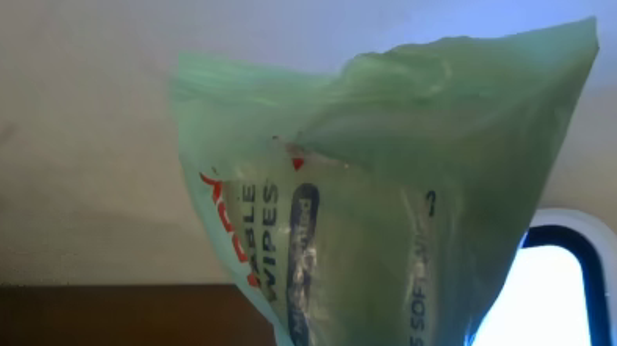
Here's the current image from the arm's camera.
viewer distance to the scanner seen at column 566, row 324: 0.150 metres.
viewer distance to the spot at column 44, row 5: 0.235 metres.
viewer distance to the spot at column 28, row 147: 0.341 metres.
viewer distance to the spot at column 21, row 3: 0.240 metres.
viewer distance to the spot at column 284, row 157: 0.084 metres.
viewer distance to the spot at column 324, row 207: 0.077 metres.
